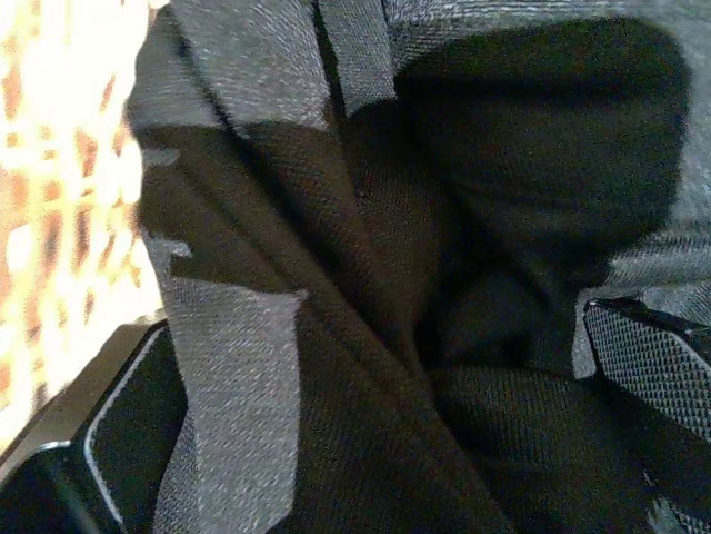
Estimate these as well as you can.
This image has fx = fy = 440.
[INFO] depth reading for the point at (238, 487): 66 millimetres
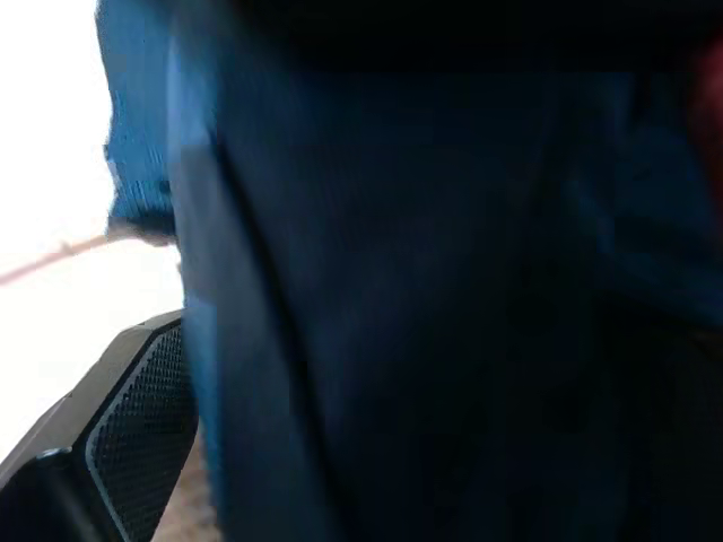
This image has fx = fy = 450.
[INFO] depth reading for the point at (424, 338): 77 millimetres
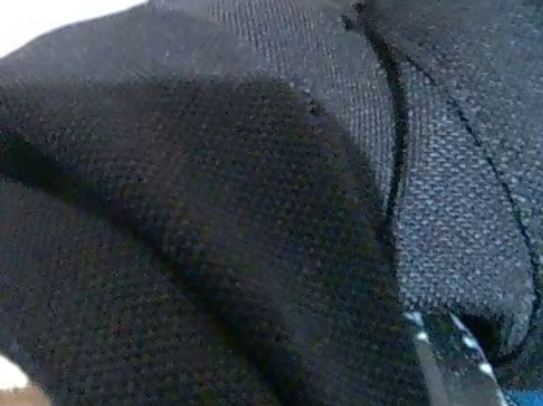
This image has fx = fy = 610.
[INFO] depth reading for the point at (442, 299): 93 millimetres
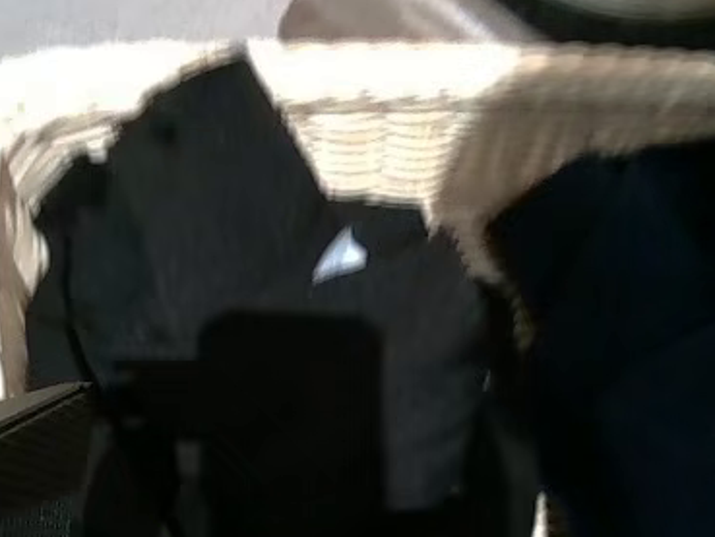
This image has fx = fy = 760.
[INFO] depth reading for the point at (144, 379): 215 millimetres
